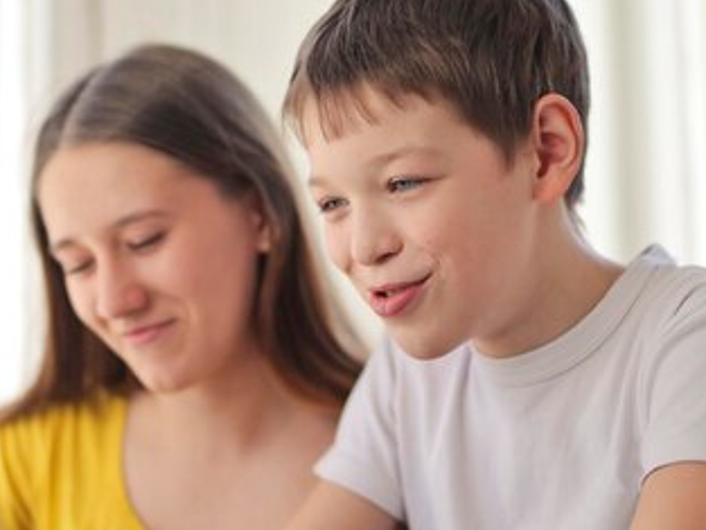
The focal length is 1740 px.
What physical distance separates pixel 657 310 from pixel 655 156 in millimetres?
704

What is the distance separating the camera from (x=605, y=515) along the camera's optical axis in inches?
44.5

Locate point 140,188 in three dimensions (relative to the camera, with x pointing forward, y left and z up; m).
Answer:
(1.48, 0.18, 0.07)

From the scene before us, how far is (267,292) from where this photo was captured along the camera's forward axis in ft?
5.10

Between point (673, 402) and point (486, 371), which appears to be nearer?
point (673, 402)

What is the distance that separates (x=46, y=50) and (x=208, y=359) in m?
0.66

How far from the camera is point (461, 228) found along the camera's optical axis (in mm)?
1121

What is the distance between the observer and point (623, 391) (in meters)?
1.15

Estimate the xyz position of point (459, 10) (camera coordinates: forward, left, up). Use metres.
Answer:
(1.17, -0.07, 0.17)

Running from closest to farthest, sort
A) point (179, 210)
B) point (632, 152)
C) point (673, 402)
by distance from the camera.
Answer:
point (673, 402) → point (179, 210) → point (632, 152)

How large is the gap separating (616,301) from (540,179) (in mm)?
100

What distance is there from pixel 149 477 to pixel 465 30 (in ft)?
1.90

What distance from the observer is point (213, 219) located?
4.95 ft

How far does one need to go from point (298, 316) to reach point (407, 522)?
28 cm

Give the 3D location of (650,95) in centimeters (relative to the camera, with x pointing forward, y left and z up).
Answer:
(185, -32, 18)

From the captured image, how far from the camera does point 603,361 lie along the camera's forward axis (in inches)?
46.4

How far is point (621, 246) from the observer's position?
71.5 inches

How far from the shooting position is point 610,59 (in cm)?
185

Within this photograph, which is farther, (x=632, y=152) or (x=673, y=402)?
(x=632, y=152)

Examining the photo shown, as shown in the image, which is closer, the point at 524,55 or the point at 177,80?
the point at 524,55

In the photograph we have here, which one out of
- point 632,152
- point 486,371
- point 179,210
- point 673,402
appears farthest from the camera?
point 632,152

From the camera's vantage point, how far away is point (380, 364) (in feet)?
4.51

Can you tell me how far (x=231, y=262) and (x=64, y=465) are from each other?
25 centimetres
